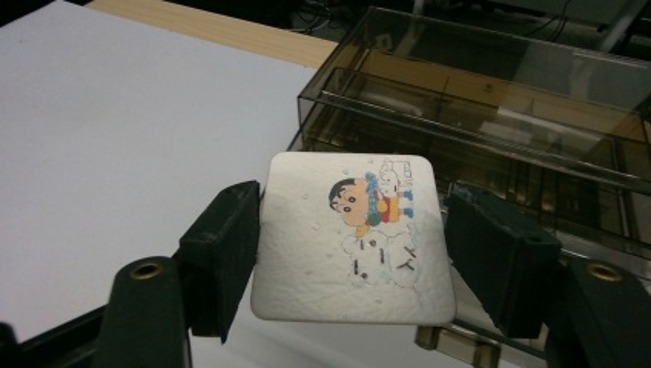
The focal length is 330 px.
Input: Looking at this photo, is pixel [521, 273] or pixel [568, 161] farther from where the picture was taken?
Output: I think pixel [568, 161].
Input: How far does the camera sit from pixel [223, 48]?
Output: 41.7 centimeters or so.
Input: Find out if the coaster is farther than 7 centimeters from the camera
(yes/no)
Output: yes
